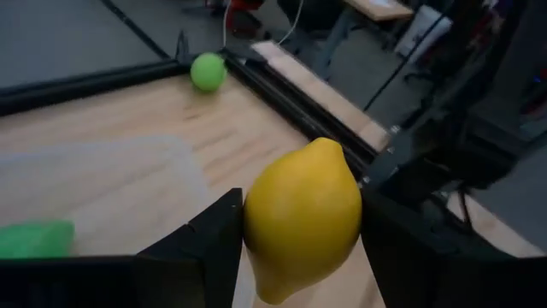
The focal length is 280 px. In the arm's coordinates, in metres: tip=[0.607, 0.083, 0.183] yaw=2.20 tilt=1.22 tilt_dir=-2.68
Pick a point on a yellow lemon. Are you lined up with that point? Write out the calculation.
Yellow lemon: at (301, 217)
Where the gripper would land, going straight down: (301, 204)
Offset right in the image ≈ -0.010 m
Offset up in the image ≈ -0.019 m
Image right, in the arm's axes = (cos(yaw), sin(yaw)) = (cos(2.20), sin(2.20)) = (-0.589, 0.808)
Image up, in the arm's axes = (-sin(yaw), cos(yaw)) = (-0.808, -0.589)
Move = offset right · image right + offset up · image up = -0.010 · (-0.589, 0.808) + (-0.019) · (-0.808, -0.589) = (0.021, 0.003) m
Target = tip + move = (0.607, 0.083) + (0.021, 0.003) = (0.628, 0.086) m
Length of the move = √(0.021² + 0.003²) = 0.021 m
Lined up (within 0.02 m)? 0.021 ≥ 0.02, so no
